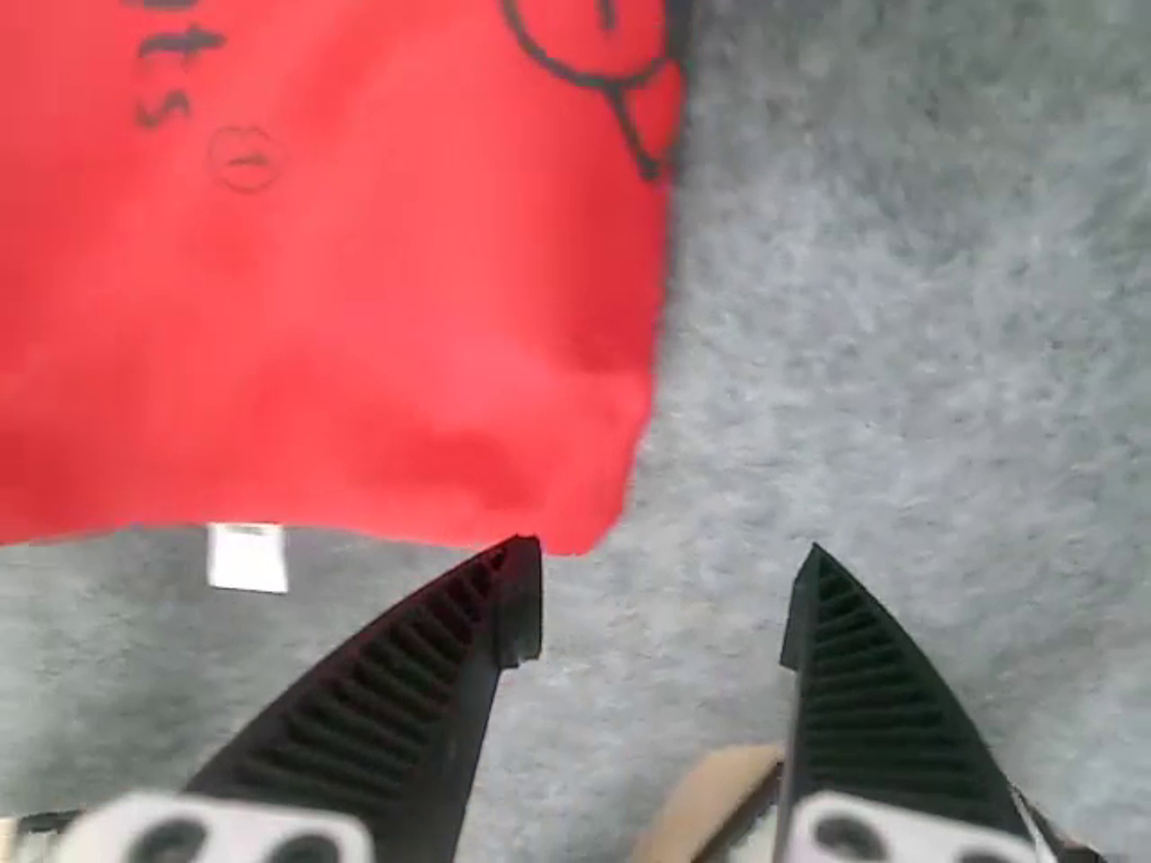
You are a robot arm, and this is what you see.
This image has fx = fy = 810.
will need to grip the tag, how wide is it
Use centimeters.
1.9 centimeters.
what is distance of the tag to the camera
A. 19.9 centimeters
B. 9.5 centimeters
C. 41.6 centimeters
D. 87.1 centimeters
A
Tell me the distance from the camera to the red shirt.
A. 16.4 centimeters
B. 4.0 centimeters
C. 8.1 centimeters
A
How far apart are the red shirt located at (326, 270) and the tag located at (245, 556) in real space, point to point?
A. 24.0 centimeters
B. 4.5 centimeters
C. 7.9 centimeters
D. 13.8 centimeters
C
